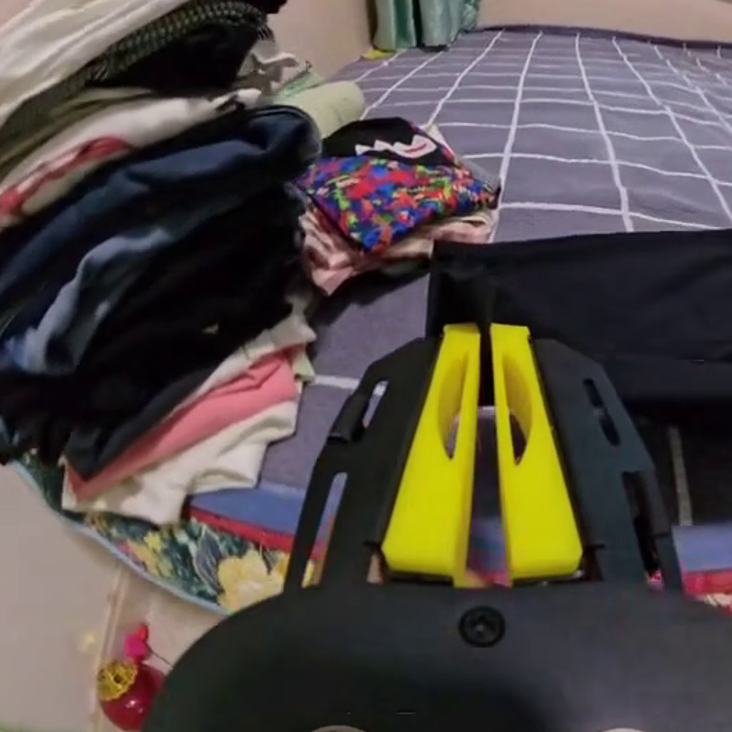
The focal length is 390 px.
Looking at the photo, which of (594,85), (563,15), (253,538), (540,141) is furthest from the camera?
(563,15)

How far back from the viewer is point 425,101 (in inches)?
37.92

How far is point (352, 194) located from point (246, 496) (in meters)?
0.362

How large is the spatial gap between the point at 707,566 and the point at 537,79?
137.1 cm

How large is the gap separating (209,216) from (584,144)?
73.6 cm

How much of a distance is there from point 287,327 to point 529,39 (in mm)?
2032

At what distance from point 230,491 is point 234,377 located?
113mm

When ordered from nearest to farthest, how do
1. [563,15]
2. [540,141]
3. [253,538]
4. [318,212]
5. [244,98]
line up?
[244,98] < [253,538] < [318,212] < [540,141] < [563,15]

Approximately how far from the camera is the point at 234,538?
37.1cm

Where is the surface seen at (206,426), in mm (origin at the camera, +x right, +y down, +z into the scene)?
(-163, 62, 389)

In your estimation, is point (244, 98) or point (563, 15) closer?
point (244, 98)

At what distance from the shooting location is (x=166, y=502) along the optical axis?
37.5 cm

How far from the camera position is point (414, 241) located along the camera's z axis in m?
0.458

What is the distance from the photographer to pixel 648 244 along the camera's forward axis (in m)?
0.402

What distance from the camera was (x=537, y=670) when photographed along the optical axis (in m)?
0.042

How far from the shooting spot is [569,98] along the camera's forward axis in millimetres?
811

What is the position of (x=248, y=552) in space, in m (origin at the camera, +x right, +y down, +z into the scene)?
(-0.123, 0.179, 0.361)

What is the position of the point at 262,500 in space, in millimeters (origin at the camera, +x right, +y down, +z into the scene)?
(-105, 128, 373)

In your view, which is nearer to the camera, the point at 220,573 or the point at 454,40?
the point at 220,573

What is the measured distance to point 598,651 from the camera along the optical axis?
0.133 feet

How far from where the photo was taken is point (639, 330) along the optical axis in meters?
0.350

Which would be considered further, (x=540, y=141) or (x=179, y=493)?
(x=540, y=141)

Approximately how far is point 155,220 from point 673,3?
2431 millimetres
